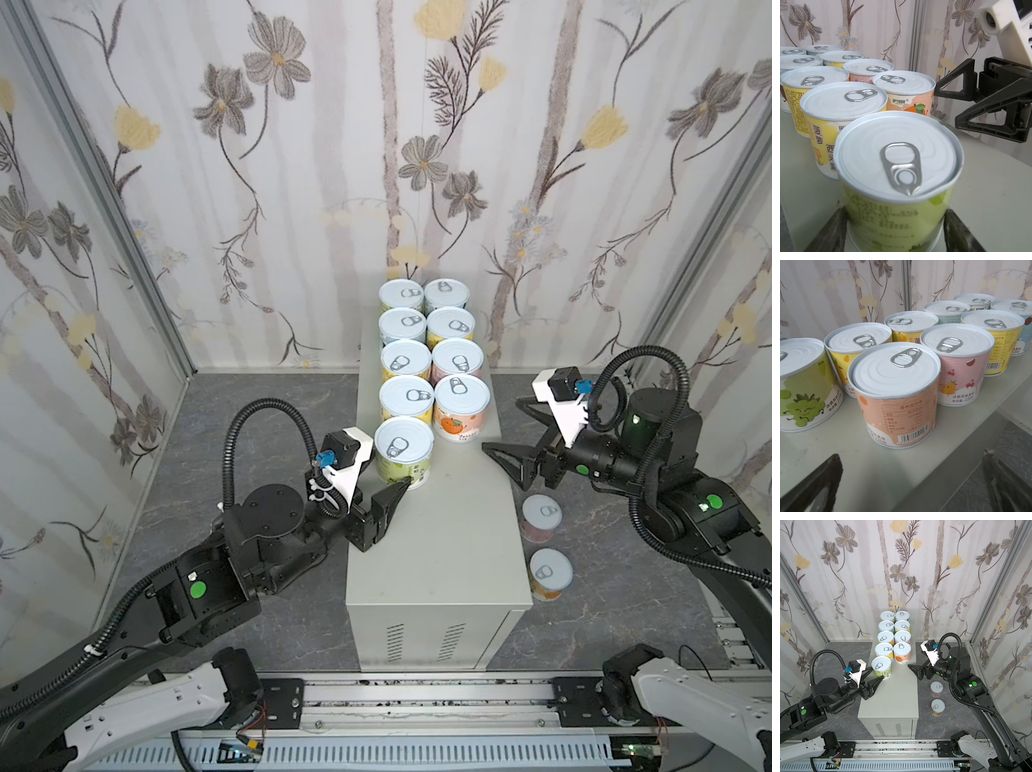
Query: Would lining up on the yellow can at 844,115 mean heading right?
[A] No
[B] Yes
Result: [A]
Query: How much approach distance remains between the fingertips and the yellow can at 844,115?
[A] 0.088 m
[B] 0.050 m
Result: [B]
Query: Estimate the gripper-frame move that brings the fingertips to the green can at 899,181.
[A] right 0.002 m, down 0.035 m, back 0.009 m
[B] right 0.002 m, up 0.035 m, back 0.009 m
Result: [B]
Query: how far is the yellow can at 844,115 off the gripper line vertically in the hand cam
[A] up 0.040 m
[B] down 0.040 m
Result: [A]
